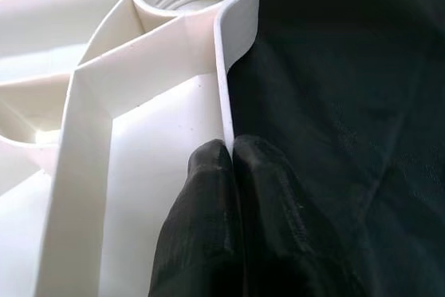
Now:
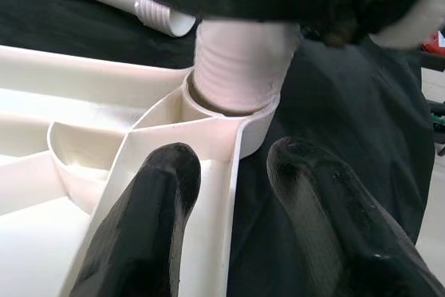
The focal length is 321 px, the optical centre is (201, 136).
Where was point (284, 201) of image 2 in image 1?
on the gripper
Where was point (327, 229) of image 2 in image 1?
on the gripper
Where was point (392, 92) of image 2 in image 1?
out of view
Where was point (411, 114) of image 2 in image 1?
out of view
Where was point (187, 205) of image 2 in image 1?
on the gripper
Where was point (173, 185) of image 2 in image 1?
on the gripper
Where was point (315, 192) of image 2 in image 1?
on the gripper
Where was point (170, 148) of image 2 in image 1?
on the gripper
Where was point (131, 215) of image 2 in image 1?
on the gripper
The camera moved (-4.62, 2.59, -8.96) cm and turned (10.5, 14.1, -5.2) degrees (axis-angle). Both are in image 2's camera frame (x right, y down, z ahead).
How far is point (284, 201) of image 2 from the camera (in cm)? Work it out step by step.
In image 1: it moves with the camera, so can't triangulate
Depth ≈ 9.3 cm
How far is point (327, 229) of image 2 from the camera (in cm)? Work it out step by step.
In image 1: it moves with the camera, so can't triangulate
Depth ≈ 6.3 cm
